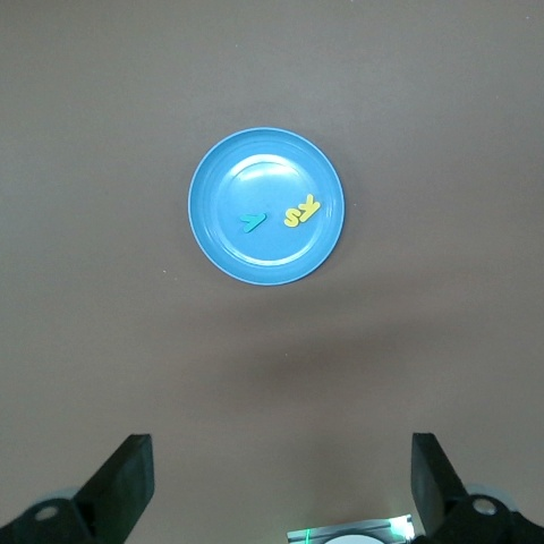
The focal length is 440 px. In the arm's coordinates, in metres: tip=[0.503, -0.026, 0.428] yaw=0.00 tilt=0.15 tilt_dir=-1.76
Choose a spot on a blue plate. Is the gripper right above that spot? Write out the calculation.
Blue plate: pixel (228, 183)
Spot straight below the gripper: (312, 249)
Offset right in the picture ≈ -0.106 m
Offset up in the picture ≈ 0.087 m
Picture right, in the arm's axes = (cos(yaw), sin(yaw)) = (cos(0.00), sin(0.00)) = (1.000, 0.000)
Picture up, in the arm's axes = (-sin(yaw), cos(yaw)) = (0.000, 1.000)
Move = offset right × picture right + offset up × picture up = -0.106 × (1.000, 0.000) + 0.087 × (0.000, 1.000) = (-0.106, 0.087) m
Goal = tip + move = (0.503, -0.026) + (-0.106, 0.087) = (0.397, 0.061) m
Length of the move = √((-0.106)² + 0.087²) = 0.137 m
Lined up (within 0.02 m)? 0.137 ≥ 0.02, so no
